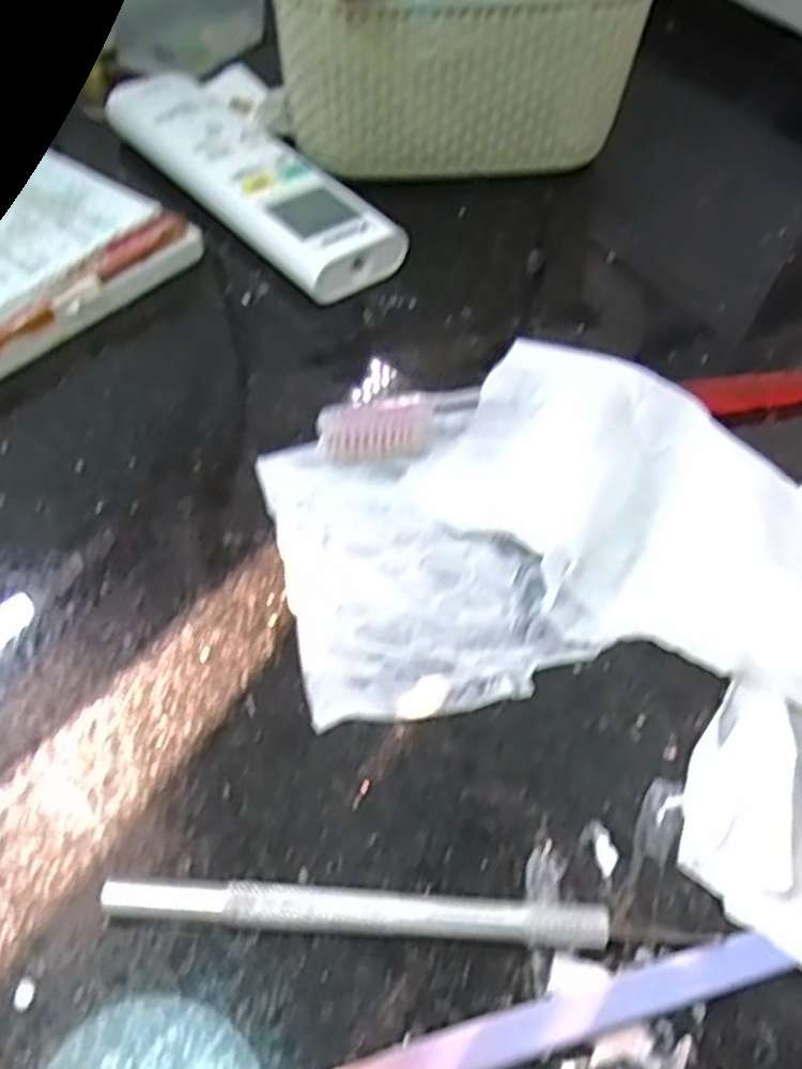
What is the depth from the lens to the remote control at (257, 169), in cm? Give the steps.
Edge pixels: (146, 76), (386, 279)
Physical size across the line of sight: about 14.2 cm
Size in pixels = sqrt((386 - 146)^2 + (279 - 76)^2) = 314 px
Focal length: about 850 px
Distance = focal length * physical size / size in pixels = 850 * 14.2 / 314 = 38.4 cm
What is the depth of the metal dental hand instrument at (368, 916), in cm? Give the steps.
Edge pixels: (101, 896), (712, 939)
Physical size across the line of sight: about 14.3 cm
Size in pixels = sqrt((712 - 101)^2 + (939 - 896)^2) = 613 px
Distance = focal length * physical size / size in pixels = 850 * 14.3 / 613 = 19.8 cm
